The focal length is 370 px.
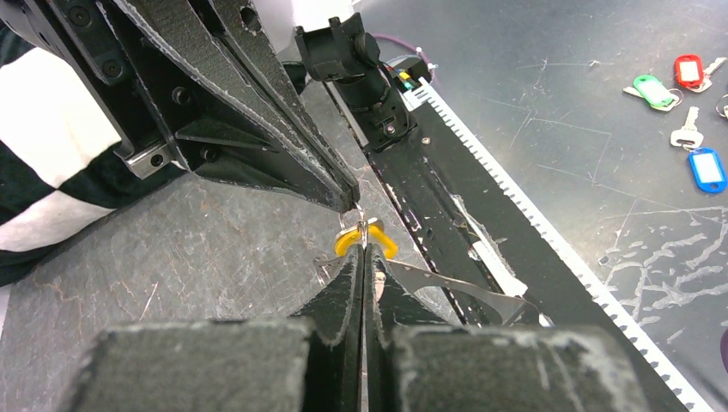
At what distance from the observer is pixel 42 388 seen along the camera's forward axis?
544 mm

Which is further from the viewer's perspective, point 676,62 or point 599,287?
point 676,62

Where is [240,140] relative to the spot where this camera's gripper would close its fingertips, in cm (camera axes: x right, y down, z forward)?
(-5.1, -4.6, 0.3)

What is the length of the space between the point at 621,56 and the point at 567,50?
6.2cm

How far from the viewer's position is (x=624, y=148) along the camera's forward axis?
392 millimetres

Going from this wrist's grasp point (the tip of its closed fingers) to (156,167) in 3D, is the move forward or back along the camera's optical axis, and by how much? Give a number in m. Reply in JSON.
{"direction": "forward", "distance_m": 0.020}

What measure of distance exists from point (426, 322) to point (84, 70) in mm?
151

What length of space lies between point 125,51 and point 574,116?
17.53 inches

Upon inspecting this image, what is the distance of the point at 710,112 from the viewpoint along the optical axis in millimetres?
376

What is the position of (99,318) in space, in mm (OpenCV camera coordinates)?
(-419, 173, 569)

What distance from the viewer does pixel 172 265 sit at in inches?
22.12

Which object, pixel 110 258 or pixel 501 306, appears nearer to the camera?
pixel 501 306

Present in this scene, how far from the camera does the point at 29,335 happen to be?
24.04 inches

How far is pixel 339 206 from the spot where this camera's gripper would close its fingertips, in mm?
22

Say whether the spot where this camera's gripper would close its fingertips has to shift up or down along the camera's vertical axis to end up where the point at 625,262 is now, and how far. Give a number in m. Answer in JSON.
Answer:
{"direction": "down", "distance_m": 0.033}

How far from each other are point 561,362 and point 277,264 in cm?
48.4

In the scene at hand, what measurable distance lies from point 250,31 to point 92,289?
655 mm

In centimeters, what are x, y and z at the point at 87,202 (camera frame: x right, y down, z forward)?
(-45.6, -0.7, 59.2)

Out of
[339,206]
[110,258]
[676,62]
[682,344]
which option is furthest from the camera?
[110,258]

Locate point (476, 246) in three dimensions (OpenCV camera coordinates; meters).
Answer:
(0.116, 0.043, 0.403)

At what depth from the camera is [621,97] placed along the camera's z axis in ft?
1.376

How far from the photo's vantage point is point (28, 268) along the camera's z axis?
0.683 meters

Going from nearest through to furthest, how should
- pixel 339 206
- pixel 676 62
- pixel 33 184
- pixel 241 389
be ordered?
pixel 241 389, pixel 339 206, pixel 676 62, pixel 33 184

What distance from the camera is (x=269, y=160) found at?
0.160m

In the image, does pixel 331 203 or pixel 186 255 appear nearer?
pixel 331 203

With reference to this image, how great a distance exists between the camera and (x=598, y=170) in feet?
1.282

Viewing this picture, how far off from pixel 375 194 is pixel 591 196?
0.802 feet
